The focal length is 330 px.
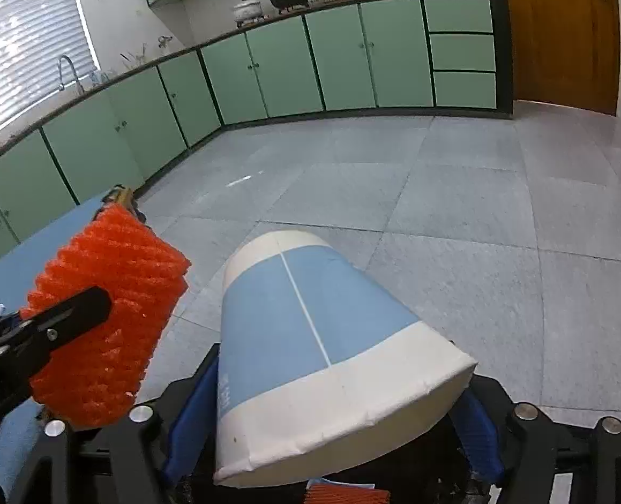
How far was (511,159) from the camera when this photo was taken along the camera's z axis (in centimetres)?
119.9

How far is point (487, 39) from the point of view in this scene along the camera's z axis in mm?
1298

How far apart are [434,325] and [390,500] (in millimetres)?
426

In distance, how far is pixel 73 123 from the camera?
1.405m

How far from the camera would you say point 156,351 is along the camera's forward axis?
868mm

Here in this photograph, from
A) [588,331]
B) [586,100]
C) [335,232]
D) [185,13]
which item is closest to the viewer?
[588,331]

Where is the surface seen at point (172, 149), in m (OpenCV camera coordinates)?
(-0.981, -0.721, 2.109)

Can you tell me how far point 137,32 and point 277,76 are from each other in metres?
1.421

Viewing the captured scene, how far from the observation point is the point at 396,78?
5.596ft

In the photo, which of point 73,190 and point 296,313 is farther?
point 73,190

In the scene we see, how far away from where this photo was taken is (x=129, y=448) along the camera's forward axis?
0.200 ft

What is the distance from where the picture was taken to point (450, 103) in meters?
1.655

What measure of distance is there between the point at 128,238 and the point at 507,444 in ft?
0.586

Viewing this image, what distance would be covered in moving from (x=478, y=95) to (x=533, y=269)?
4.196ft

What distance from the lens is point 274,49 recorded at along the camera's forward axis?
188.4 cm

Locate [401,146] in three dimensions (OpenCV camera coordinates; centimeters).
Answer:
(43.4, -51.6, 150.1)

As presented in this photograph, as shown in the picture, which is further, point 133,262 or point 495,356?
point 495,356

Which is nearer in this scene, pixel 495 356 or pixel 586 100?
pixel 495 356

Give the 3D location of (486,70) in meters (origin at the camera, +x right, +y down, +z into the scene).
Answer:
(0.950, -1.011, 1.422)

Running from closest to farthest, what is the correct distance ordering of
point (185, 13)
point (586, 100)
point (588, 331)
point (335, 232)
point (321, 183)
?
point (588, 331) → point (335, 232) → point (321, 183) → point (586, 100) → point (185, 13)

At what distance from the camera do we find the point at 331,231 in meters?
1.100

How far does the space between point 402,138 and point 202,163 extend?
1.284 m

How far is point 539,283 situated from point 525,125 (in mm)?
1251
